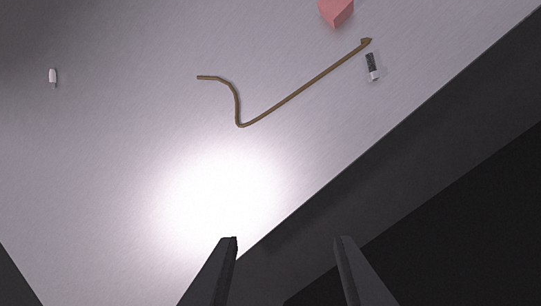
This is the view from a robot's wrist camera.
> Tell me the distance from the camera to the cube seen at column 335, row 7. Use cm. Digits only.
29.2
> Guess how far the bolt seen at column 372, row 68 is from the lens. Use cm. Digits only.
30.2
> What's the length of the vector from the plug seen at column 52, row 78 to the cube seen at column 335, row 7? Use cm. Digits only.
50.8
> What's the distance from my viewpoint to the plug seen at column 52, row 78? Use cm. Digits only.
47.6
